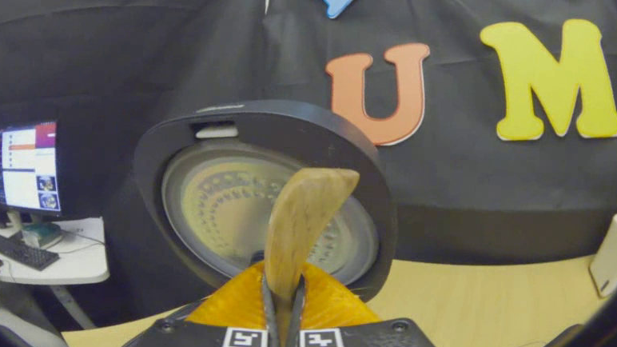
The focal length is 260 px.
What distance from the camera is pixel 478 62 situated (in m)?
0.477

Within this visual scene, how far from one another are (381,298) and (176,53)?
1059 millimetres

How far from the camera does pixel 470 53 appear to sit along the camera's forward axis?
0.486m

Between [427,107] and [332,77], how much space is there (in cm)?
33.0

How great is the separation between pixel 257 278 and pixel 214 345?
5.7cm

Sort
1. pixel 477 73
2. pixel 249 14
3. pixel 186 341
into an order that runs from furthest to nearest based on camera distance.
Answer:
pixel 249 14, pixel 477 73, pixel 186 341

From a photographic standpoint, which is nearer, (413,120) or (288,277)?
(288,277)

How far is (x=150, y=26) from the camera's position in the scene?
62.3cm

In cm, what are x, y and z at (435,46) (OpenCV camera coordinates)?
(33.9, -36.3, 55.1)

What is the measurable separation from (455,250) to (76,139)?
128.8cm

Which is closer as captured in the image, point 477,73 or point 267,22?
point 477,73

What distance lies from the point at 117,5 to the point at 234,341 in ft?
3.728

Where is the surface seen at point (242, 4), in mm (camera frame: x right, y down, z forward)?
(-261, -825, 886)

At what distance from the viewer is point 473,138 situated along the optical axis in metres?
0.519

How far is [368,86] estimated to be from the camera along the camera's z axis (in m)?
0.706

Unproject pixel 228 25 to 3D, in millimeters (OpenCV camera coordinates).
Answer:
(-309, -679, 873)

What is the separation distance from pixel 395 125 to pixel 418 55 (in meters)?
0.226

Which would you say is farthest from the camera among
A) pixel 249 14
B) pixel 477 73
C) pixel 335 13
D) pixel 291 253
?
pixel 249 14

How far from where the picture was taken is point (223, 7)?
834 millimetres

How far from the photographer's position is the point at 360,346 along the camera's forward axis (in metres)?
0.064

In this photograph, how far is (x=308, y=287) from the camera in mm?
110

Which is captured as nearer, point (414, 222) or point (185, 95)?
point (414, 222)

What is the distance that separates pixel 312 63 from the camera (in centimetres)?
83.6
